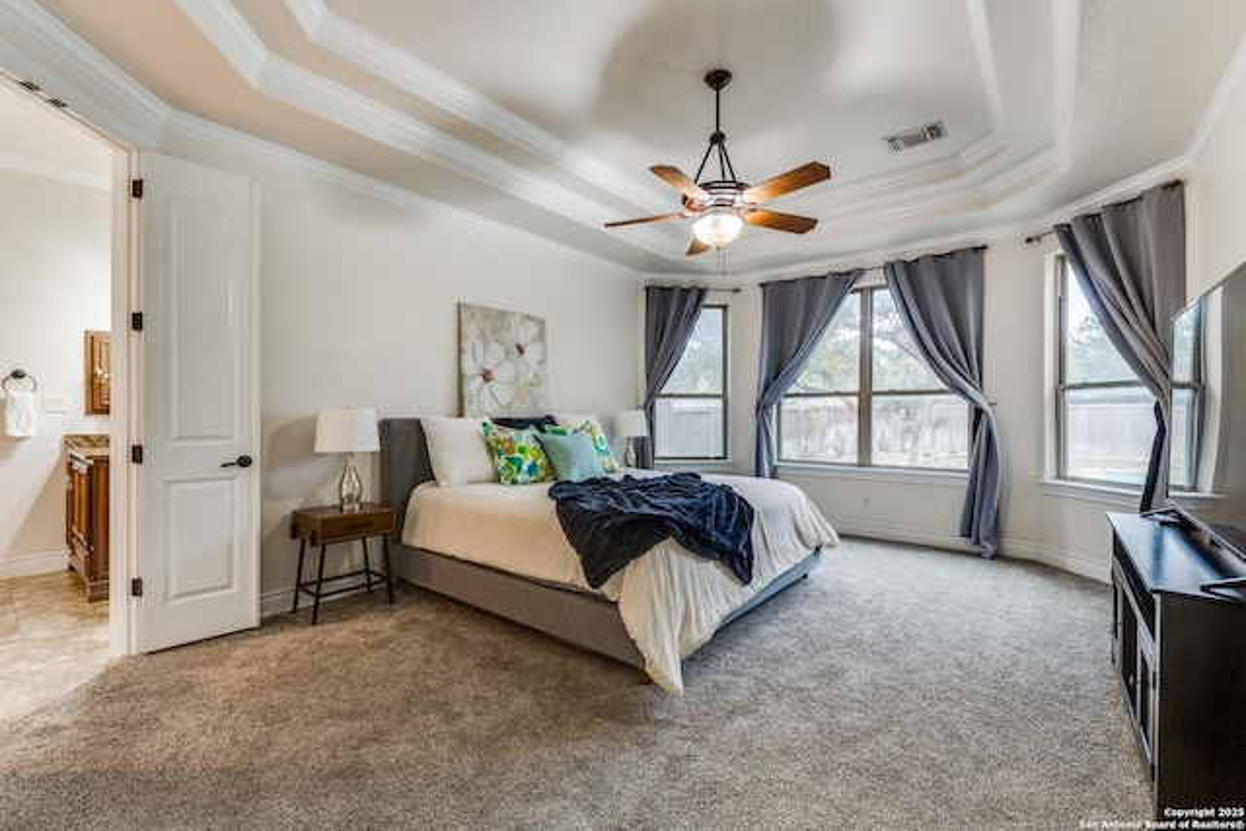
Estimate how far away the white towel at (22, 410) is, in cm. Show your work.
Edge pixels: (20, 390), (20, 438)
True size ≈ 33.1 cm
Size in the image = 438 − 390 = 48 px
Focal length ≈ 570 px
Distance = focal length × true size / size in the image = 570 × 33.1 / 48 = 393.1 cm
